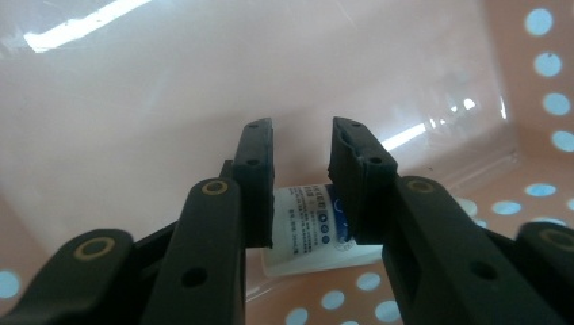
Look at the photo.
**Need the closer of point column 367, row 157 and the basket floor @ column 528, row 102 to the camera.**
point column 367, row 157

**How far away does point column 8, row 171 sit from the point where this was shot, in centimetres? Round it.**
11

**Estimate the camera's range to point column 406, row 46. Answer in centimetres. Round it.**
12

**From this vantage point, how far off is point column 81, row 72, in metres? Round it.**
0.10

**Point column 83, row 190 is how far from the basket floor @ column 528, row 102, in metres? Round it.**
0.18

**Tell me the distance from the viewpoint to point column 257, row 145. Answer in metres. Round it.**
0.08

